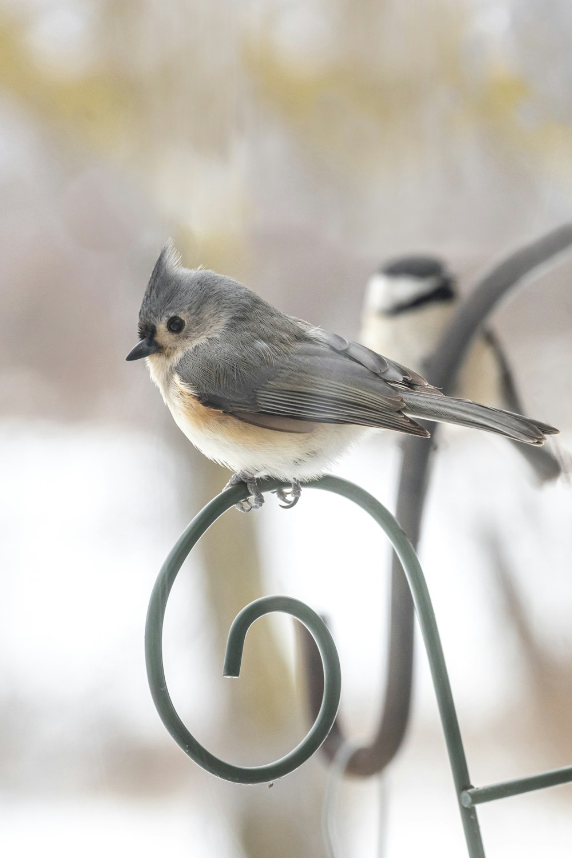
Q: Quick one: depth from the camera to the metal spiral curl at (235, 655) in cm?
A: Roughly 35.7 cm
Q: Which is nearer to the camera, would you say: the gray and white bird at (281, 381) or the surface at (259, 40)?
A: The gray and white bird at (281, 381)
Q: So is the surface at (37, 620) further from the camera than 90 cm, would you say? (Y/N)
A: N
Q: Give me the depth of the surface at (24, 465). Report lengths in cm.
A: Roughly 58.7 cm
